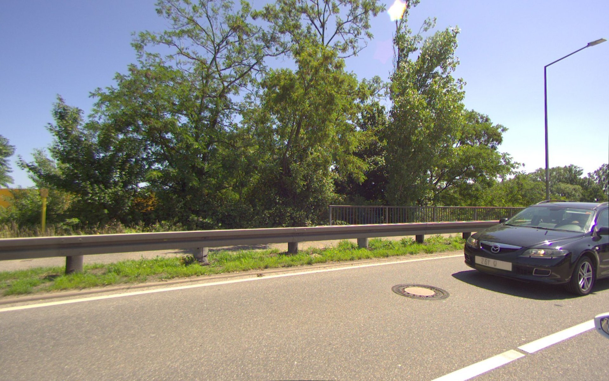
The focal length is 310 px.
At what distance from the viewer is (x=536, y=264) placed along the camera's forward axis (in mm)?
5179

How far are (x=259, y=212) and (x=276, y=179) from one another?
1429 mm

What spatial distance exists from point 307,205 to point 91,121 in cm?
748

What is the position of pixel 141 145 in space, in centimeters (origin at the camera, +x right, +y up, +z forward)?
(-562, 156, 1064)

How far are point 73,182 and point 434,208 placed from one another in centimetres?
1301

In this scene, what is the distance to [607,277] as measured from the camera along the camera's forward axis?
5901 mm

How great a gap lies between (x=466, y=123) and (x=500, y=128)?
1.98 meters

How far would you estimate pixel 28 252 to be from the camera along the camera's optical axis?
4.56 meters

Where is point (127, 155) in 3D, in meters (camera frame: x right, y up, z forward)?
(-5.12, 1.03, 8.93)

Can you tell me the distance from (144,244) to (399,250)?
18.3ft

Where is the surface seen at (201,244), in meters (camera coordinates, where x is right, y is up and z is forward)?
(-1.93, -0.91, 5.74)

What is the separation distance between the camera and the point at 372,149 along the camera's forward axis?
18.3 m

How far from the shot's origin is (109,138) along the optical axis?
8.55 metres

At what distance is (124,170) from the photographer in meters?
8.92

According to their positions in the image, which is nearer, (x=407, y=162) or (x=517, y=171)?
(x=407, y=162)

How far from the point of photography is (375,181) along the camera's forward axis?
673 inches

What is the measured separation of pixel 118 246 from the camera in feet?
16.9

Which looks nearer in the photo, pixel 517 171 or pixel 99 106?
pixel 99 106

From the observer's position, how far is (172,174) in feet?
31.2

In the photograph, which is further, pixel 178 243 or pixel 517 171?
pixel 517 171

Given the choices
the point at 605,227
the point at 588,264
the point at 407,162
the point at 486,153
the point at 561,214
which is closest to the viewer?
the point at 588,264

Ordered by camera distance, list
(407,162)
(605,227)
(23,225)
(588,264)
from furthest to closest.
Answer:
(407,162), (23,225), (605,227), (588,264)

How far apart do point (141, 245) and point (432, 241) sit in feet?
23.3
